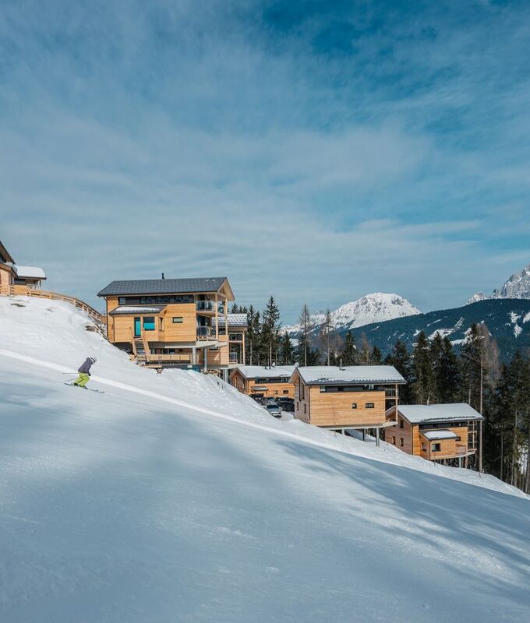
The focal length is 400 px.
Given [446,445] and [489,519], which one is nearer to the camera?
[489,519]

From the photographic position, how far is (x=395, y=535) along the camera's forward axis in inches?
195

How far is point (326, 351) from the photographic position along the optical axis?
77.7 metres

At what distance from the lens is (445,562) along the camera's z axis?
4.34 metres

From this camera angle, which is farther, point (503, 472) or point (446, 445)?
point (503, 472)

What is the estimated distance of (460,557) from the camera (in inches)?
183

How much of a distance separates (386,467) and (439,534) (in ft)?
20.3

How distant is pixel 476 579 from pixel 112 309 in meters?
36.4

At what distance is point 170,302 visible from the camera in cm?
3669

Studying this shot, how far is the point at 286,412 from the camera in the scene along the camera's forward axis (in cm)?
4344

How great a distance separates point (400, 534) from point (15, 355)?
19414 mm

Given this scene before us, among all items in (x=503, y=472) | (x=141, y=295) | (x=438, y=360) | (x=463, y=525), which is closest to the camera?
(x=463, y=525)

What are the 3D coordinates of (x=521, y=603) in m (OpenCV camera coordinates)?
(2.33, 2.65, 3.59)

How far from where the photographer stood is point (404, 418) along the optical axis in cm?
3922

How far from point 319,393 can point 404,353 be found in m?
29.6

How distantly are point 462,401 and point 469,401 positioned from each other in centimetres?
418

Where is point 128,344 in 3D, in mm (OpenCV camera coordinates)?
(-12213, 2975, 35594)

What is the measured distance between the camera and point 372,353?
67562 mm

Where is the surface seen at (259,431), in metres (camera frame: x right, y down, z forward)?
(-0.21, 4.30, 14.16)

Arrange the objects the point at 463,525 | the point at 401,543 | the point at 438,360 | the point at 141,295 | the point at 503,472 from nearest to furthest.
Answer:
the point at 401,543 → the point at 463,525 → the point at 141,295 → the point at 503,472 → the point at 438,360

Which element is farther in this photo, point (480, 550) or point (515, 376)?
point (515, 376)

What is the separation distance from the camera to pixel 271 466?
7.71m

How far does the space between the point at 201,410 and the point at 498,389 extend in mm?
44960
